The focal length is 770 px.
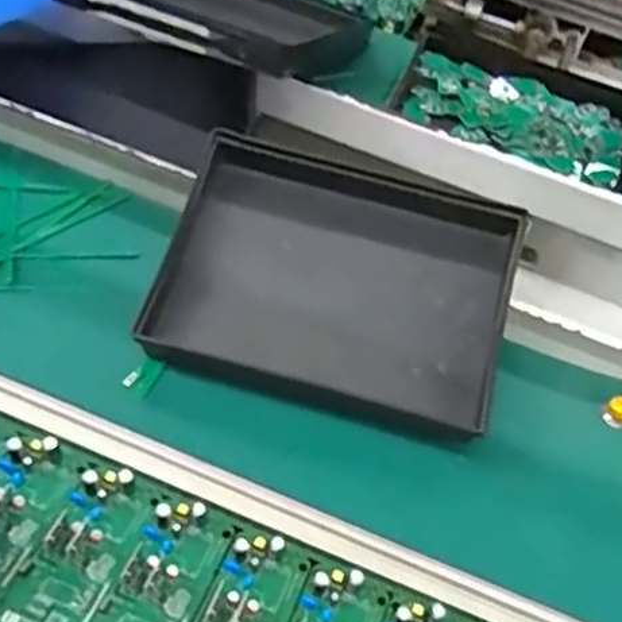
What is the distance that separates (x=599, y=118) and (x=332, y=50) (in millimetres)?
284

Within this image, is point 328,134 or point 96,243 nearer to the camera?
point 96,243

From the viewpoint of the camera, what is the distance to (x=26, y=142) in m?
0.609

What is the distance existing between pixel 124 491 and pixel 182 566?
5.7 centimetres

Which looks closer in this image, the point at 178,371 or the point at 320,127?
the point at 178,371

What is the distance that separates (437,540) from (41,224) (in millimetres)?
359

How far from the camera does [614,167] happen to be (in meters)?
0.722

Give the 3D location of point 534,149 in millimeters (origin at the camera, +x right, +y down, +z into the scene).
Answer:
(208, -150, 720)

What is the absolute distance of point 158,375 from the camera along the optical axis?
499 millimetres

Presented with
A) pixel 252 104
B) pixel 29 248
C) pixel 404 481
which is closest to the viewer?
pixel 404 481

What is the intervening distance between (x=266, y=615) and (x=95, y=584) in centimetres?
9.5

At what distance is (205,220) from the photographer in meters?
0.544

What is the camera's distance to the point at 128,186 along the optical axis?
61.2 cm

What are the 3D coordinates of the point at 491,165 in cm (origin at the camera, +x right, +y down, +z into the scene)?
(15.4, -12.4, 66.0)

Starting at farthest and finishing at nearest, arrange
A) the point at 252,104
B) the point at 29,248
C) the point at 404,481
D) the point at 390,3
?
the point at 390,3
the point at 252,104
the point at 29,248
the point at 404,481

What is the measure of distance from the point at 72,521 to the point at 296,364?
17.1 cm

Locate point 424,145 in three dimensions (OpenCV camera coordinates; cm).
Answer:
(9.7, -14.2, 66.4)

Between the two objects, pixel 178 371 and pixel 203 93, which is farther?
pixel 203 93

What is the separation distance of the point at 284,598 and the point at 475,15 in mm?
889

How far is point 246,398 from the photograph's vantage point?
0.506m

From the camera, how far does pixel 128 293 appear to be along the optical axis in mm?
545

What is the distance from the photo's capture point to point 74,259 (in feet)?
1.834

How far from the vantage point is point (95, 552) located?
0.428 m
